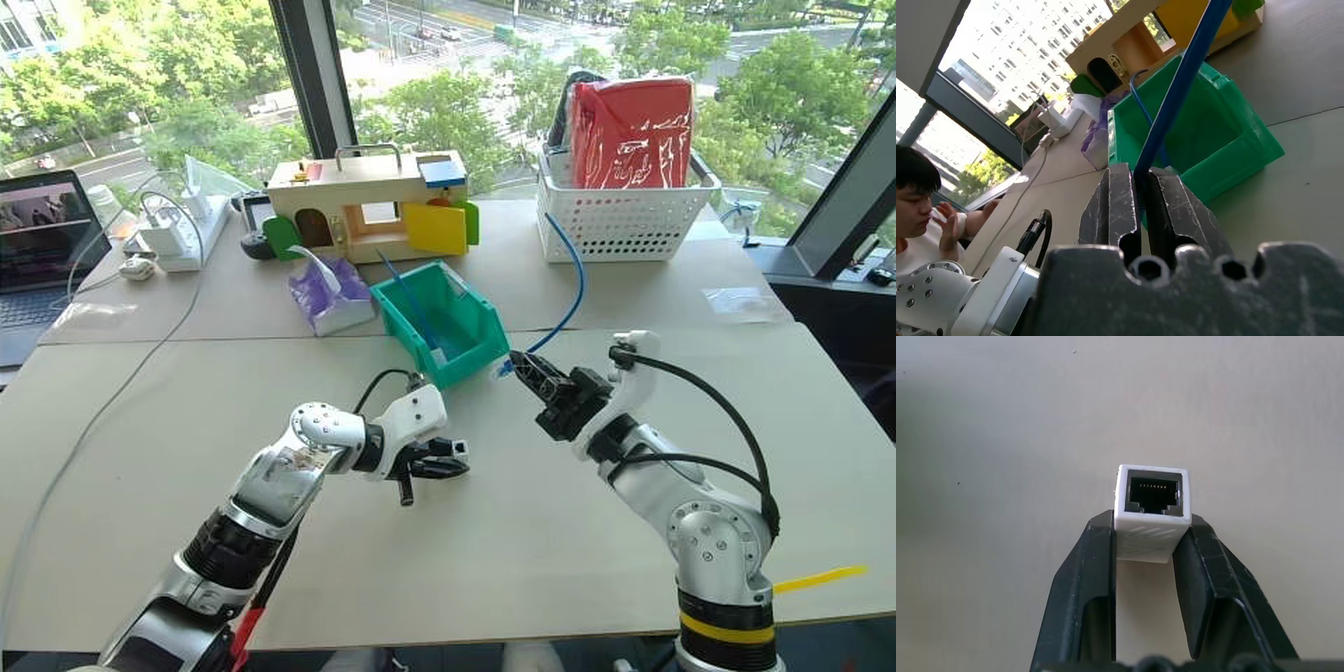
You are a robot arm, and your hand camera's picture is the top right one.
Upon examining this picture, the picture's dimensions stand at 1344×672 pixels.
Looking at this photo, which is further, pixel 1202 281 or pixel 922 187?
pixel 922 187

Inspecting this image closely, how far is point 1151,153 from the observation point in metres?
0.09

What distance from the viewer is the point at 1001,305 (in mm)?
149

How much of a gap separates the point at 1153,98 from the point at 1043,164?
491mm

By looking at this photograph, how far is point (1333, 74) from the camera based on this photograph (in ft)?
0.77

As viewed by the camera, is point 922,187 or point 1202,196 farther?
point 922,187

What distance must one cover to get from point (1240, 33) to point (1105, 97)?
0.837 ft

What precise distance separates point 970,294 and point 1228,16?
418mm

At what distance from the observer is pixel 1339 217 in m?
0.16

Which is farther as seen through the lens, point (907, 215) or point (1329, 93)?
point (907, 215)

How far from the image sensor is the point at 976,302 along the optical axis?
148mm

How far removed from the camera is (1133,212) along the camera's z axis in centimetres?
7.3

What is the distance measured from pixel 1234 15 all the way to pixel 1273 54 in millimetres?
89

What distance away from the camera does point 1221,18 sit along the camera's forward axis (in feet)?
0.22

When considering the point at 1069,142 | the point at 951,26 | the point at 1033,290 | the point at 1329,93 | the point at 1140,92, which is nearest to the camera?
the point at 1033,290

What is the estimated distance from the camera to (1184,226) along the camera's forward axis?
0.07 meters

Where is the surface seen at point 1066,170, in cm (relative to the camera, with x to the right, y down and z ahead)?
(-10.3, 0.5, 59.4)

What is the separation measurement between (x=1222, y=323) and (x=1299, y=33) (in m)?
0.37

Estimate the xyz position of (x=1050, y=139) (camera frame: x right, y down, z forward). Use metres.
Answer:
(-0.191, -0.086, 0.823)

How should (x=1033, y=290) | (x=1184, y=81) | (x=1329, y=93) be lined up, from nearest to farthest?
(x=1184, y=81), (x=1033, y=290), (x=1329, y=93)

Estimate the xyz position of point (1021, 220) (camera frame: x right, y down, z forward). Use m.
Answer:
(-0.213, 0.117, 0.622)

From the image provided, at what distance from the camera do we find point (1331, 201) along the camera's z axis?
17.0 cm

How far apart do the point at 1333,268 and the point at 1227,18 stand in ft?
1.28
